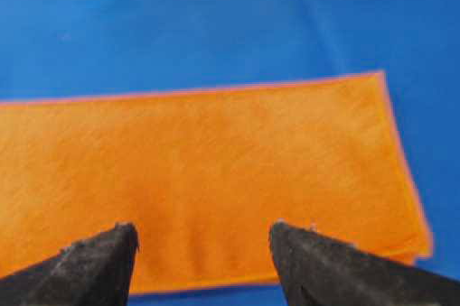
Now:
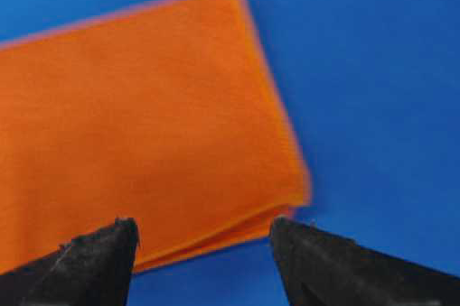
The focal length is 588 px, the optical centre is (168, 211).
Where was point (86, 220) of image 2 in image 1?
[231, 234]
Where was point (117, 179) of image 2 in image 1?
[261, 207]
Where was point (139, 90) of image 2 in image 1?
[288, 141]
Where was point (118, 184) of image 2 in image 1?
[261, 211]
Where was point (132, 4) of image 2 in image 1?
[289, 73]
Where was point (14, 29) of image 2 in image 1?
[189, 75]
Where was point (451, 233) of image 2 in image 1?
out of view
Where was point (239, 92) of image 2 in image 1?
[371, 158]
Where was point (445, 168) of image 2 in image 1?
out of view
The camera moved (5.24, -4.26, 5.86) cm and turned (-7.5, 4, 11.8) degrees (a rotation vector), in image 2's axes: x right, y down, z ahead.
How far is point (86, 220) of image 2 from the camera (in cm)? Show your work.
In image 1: (231, 234)
Lens distortion: small
Without the rotation = (231, 234) rotated by (7.5, -4, -11.8) degrees = (186, 148)
Shift in x = 186 - 86 = 100 px
Pixels from centre = 186 - 168 = 18 px
Depth = (focal length * move right - pixels from centre * move ahead) / shift = (588 * 5.24 - 18 * 5.86) / 100 = (3081.12 - 105.48) / 100 = 2975.64 / 100 = 29.8 cm
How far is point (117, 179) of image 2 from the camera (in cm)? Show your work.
In image 1: (261, 207)
Lens distortion: small
Without the rotation = (261, 207) rotated by (7.5, -4, -11.8) degrees = (210, 116)
Shift in x = 210 - 117 = 93 px
Pixels from centre = 210 - 168 = 42 px
Depth = (focal length * move right - pixels from centre * move ahead) / shift = (588 * 5.24 - 42 * 5.86) / 93 = (3081.12 - 246.12) / 93 = 2835 / 93 = 30.5 cm
